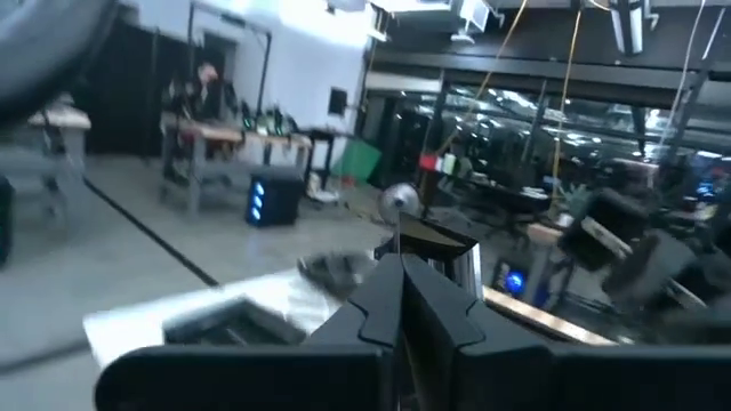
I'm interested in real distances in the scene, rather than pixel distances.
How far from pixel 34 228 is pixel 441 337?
317.2cm

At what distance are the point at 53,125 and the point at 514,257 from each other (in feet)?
9.80

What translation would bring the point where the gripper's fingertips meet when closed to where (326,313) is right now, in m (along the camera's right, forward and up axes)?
(-0.047, 0.214, -0.072)

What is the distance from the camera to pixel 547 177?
4162mm

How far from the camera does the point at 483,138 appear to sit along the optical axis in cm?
449.3

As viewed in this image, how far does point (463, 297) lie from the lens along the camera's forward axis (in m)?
0.08

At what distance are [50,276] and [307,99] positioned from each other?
129.15 inches

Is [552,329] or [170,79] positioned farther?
[170,79]

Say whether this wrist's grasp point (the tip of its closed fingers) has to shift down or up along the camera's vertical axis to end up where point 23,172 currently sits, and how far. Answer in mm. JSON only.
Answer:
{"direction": "up", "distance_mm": 231}

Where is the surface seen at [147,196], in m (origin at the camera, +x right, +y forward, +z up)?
(-2.079, 3.471, 0.118)

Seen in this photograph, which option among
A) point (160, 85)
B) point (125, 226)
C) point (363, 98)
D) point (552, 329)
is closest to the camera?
point (552, 329)

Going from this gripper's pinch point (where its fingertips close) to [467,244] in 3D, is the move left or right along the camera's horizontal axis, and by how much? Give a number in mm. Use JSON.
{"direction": "right", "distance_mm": 24}

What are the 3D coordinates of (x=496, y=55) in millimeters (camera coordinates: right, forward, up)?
(1533, 4393, 1841)

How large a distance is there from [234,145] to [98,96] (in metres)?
1.35

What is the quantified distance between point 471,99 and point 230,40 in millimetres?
2848

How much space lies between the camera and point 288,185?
3501 millimetres

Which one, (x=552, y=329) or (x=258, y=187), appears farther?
(x=258, y=187)

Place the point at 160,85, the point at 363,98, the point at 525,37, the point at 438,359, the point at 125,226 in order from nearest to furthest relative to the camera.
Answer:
the point at 438,359
the point at 125,226
the point at 160,85
the point at 525,37
the point at 363,98

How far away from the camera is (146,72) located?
3.60 meters

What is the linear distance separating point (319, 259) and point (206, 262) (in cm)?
237.2

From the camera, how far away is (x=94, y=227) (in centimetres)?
259.0

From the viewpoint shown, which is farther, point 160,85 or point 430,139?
point 430,139

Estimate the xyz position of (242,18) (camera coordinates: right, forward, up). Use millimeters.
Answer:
(-1334, 3910, 2031)

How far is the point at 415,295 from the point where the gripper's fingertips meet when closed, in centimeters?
2.6

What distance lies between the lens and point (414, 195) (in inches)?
161.46

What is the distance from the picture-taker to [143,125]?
369.7 centimetres

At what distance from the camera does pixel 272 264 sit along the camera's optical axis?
8.780 feet
